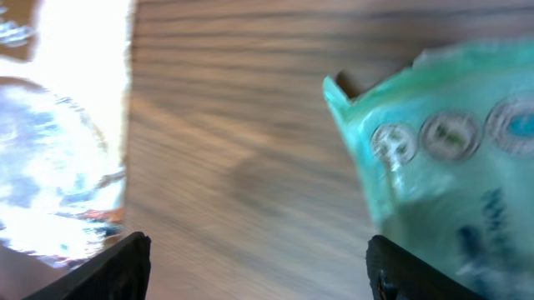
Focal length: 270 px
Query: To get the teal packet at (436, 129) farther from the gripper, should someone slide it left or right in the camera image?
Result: right
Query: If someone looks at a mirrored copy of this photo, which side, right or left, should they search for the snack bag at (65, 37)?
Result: right
